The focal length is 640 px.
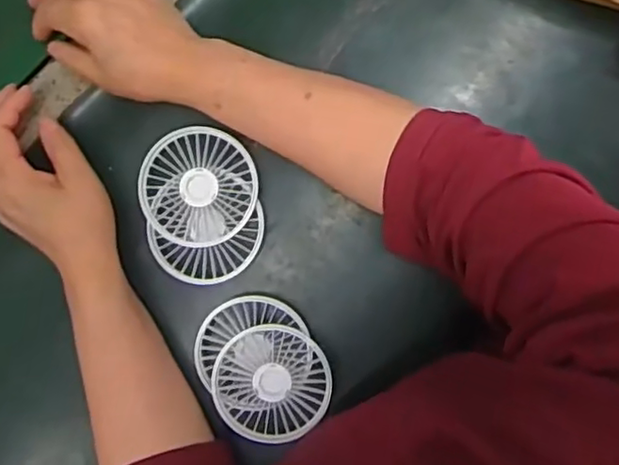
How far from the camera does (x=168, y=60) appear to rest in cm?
43.8

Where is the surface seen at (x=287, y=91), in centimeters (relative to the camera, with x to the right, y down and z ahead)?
(-1.5, -9.7, 43.7)

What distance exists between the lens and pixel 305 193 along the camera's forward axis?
1.601ft

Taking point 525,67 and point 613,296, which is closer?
point 613,296

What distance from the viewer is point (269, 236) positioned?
49.3cm

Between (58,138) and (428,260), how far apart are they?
0.281 metres

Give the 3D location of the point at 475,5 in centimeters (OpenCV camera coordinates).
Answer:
(12.5, -17.1, 47.8)

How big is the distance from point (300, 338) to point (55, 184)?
0.690ft

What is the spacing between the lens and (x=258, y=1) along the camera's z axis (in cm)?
47.4

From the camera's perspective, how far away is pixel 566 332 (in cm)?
27.7

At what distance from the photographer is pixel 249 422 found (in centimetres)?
48.1

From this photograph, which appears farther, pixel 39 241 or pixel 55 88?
pixel 55 88

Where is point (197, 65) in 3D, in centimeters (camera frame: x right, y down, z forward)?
(-7.8, -11.6, 44.0)

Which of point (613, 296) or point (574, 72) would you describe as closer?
point (613, 296)

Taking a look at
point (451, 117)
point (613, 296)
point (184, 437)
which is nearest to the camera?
point (613, 296)

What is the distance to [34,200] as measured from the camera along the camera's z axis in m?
0.435

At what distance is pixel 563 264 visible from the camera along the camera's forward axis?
296 millimetres

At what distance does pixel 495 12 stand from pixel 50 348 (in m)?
0.450

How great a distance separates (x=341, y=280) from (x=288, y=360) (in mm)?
74

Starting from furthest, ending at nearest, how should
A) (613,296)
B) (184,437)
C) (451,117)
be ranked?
1. (184,437)
2. (451,117)
3. (613,296)

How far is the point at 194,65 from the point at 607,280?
299mm

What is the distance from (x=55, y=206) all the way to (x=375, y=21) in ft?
0.887

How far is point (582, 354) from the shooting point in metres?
0.266
